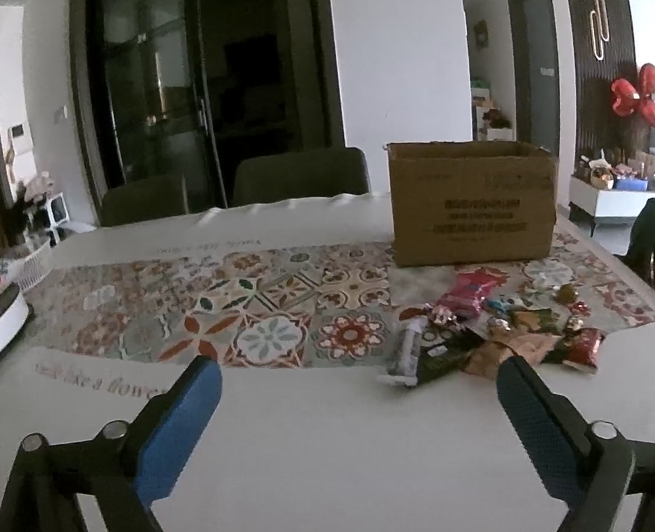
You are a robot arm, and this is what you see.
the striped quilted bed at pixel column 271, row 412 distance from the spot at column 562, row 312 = Striped quilted bed not visible.
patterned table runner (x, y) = column 262, row 312
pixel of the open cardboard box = column 472, row 203
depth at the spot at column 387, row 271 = 18 inches.
